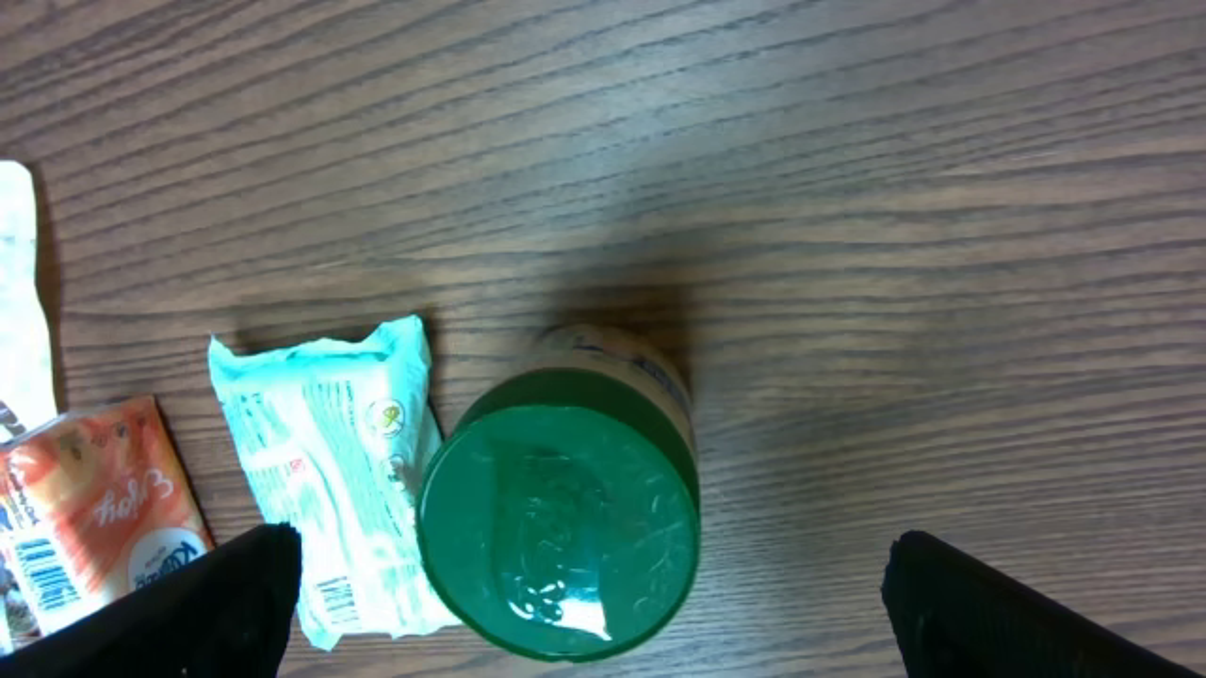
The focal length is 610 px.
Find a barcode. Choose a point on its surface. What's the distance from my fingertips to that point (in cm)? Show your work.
Where the fingertips would meet: at (596, 560), depth ≈ 9.5 cm
Barcode: at (44, 571), depth ≈ 19.4 cm
Forward = object depth - fingertip depth = 19.4 - 9.5 = 9.9 cm
Right of the fingertips ≈ -17.7 cm
Down from the fingertips ≈ 4.0 cm
Distance = √(forward² + right² + down²) = √(9.9² + (-17.7)² + 4.0²) = 20.7 cm
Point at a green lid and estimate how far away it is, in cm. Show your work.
Position in the image: (558, 515)
Edges: (419, 515), (698, 515)
Size in the image = 698 - 419 = 279 px
True size ≈ 6.2 cm
Depth = focal length · true size / size in the image = 610 · 6.2 / 279 = 13.6 cm
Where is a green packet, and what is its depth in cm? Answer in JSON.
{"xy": [325, 398], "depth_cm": 19.7}
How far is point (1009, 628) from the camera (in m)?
0.067
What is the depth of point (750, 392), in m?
0.209
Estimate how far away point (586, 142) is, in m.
0.197
